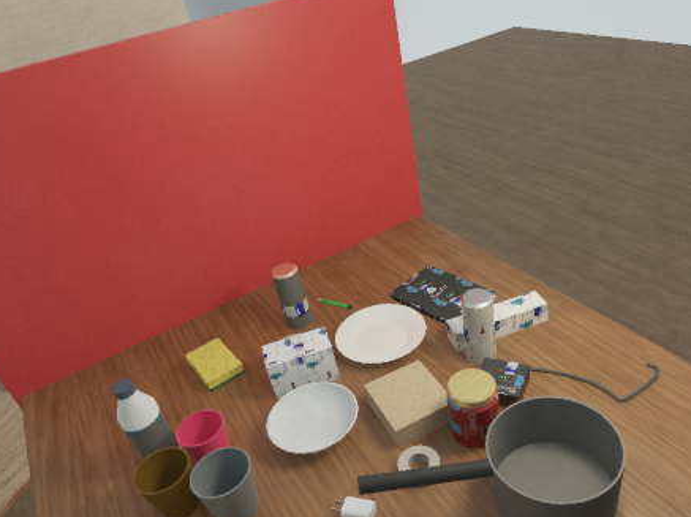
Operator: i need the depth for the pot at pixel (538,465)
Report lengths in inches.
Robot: 30.6
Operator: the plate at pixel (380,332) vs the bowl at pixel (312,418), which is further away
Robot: plate
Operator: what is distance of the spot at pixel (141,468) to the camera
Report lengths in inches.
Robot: 32.8
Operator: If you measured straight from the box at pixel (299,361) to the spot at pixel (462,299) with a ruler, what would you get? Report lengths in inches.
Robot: 11.6
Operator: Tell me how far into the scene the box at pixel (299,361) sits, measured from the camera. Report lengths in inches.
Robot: 38.5
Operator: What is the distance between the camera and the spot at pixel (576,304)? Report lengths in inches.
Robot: 41.7
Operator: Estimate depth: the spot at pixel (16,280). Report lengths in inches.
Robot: 42.6
